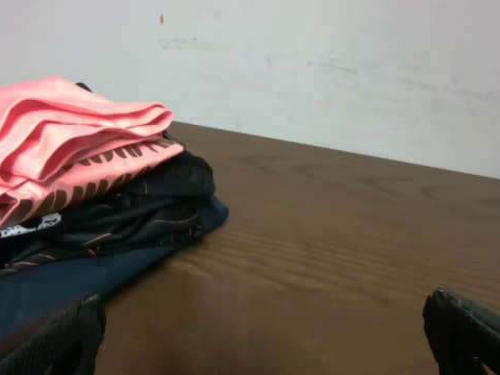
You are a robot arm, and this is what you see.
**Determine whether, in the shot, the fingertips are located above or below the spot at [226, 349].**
above

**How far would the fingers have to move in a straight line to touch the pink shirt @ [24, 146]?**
186 mm

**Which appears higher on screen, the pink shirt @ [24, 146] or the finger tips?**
the pink shirt @ [24, 146]

